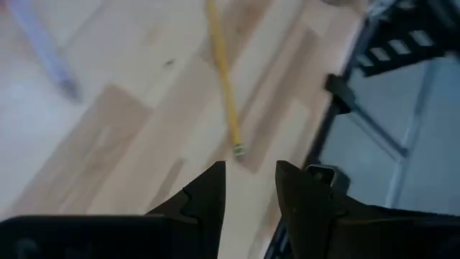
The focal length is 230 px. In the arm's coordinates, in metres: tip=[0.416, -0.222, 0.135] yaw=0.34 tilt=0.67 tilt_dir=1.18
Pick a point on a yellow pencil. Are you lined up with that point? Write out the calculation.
Yellow pencil: at (221, 72)
Where the gripper would land if lowered straight down: (177, 166)
Gap right in the picture ≈ 0.046 m
Gap up in the picture ≈ 0.106 m
Picture right, in the arm's axes = (cos(yaw), sin(yaw)) = (cos(0.34), sin(0.34)) = (0.943, 0.333)
Picture up, in the arm's axes = (-sin(yaw), cos(yaw)) = (-0.333, 0.943)
Move = gap right × picture right + gap up × picture up = 0.046 × (0.943, 0.333) + 0.106 × (-0.333, 0.943) = (0.008, 0.115) m
Target = tip + move = (0.416, -0.222) + (0.008, 0.115) = (0.424, -0.107) m
Length of the move = √(0.008² + 0.115²) = 0.115 m
Lined up (within 0.02 m)? 0.115 ≥ 0.02, so no
